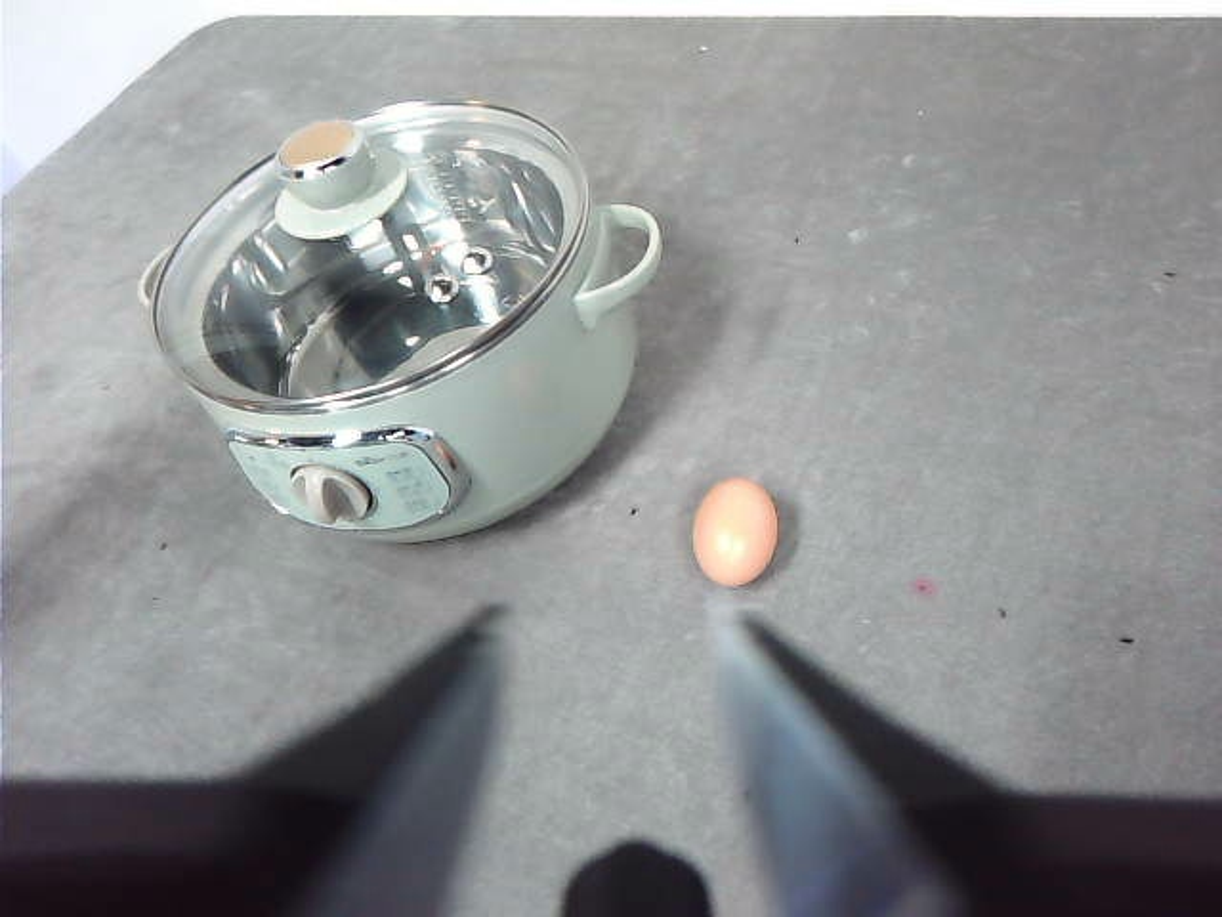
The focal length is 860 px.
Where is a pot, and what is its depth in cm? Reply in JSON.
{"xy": [518, 409], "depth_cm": 42.4}
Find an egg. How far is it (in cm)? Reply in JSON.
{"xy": [736, 533], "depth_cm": 42.2}
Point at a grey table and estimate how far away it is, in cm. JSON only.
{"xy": [993, 287], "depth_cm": 52.4}
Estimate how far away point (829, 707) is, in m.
0.098
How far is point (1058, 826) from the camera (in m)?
0.057
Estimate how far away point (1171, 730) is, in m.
0.363
